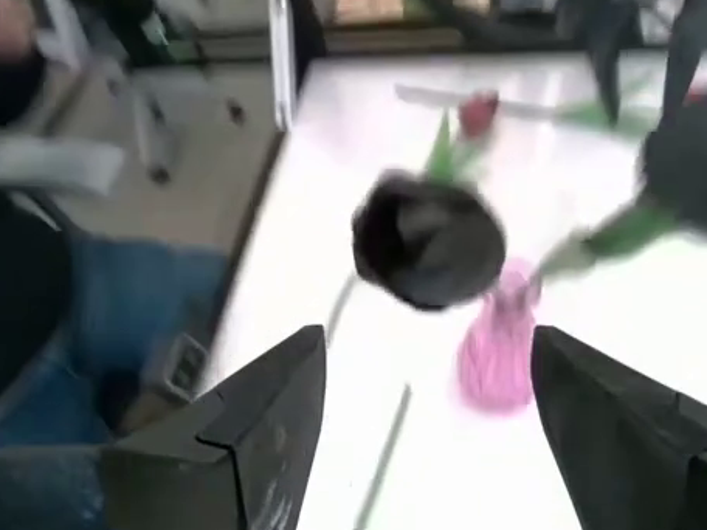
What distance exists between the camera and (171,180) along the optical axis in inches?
73.35

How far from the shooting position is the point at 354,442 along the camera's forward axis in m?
0.40

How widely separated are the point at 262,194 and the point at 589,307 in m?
0.35

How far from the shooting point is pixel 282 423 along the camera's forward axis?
7.6cm

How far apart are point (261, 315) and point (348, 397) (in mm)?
121

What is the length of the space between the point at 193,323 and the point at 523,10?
0.54m

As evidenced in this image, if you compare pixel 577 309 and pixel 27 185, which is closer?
pixel 577 309

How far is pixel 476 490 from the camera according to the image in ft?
1.17

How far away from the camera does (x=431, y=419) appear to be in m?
0.39

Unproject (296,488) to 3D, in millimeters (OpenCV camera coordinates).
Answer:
(-9, 37, 84)

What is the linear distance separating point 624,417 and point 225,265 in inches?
19.06

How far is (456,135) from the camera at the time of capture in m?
0.55

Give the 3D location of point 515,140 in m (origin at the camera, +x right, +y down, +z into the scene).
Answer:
(0.173, -0.133, 0.524)

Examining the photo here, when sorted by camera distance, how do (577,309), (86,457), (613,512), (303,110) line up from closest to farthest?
(86,457) < (613,512) < (577,309) < (303,110)

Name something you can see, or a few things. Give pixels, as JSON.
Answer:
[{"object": "dark heads", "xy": [425, 239]}]

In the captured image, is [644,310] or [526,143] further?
[526,143]

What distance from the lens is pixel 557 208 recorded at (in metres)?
0.47

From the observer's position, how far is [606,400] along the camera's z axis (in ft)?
0.24
